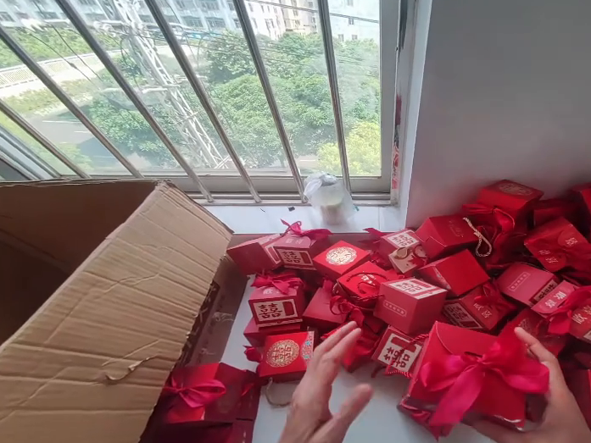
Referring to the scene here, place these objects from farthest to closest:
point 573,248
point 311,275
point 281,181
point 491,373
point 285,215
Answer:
1. point 285,215
2. point 281,181
3. point 311,275
4. point 573,248
5. point 491,373

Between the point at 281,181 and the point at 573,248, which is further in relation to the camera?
the point at 281,181

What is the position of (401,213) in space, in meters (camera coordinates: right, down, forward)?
(0.293, -0.035, 0.730)

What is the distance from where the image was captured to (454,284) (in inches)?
16.91

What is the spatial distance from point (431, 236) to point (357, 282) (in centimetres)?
19.6

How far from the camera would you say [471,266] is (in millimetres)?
439

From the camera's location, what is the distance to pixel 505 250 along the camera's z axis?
0.441 m

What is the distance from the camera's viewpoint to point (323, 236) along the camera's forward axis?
652 mm

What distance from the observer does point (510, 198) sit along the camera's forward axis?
16.19 inches

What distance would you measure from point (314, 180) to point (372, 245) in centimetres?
25.7

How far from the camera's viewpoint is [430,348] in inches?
8.32

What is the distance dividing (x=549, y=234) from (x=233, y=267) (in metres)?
0.710

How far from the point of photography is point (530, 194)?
1.307 ft

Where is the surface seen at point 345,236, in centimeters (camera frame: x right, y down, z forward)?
(13.1, 5.3, 73.2)

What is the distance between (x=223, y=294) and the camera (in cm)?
71.6

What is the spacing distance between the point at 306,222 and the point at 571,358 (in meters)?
0.856

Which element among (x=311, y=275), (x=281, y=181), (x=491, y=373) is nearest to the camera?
(x=491, y=373)

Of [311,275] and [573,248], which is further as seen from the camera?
[311,275]

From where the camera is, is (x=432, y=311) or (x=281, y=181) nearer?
(x=432, y=311)

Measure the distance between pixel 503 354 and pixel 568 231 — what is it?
0.356m

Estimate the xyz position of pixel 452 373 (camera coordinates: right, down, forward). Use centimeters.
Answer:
(11.9, 16.4, 17.5)

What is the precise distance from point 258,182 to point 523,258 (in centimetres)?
74.5

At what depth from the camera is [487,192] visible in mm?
444
